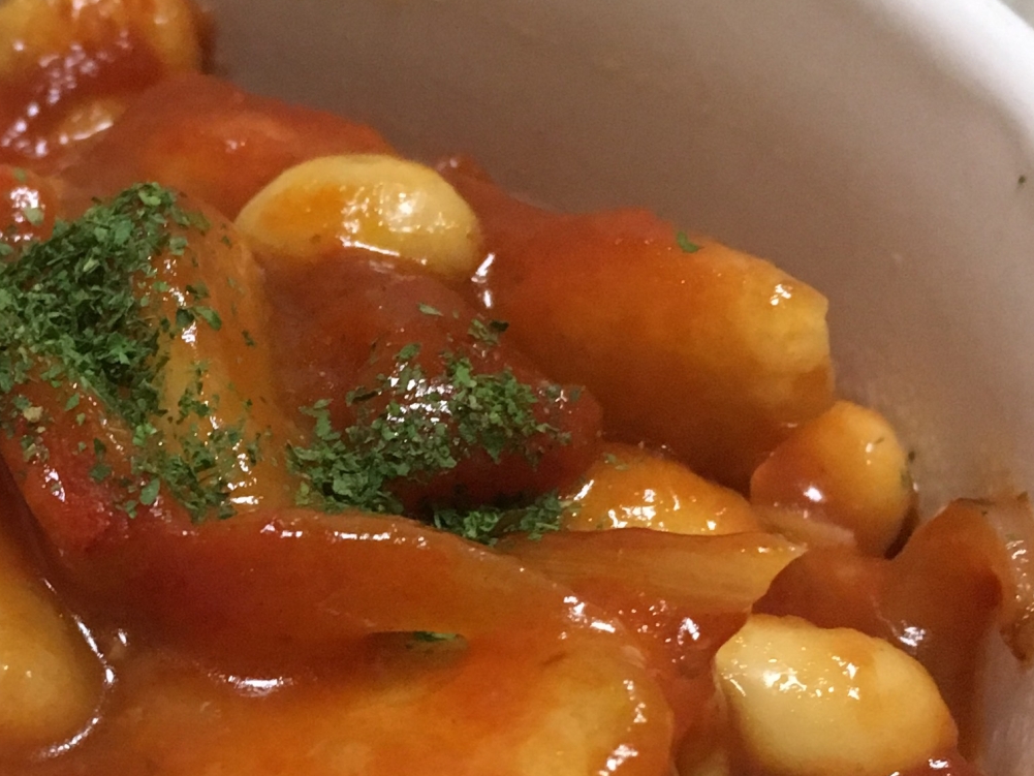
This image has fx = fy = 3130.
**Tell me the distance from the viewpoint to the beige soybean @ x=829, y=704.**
~15.4 cm

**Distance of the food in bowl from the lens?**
~15.2 cm

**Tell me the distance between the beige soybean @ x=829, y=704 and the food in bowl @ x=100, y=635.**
~3.6 cm

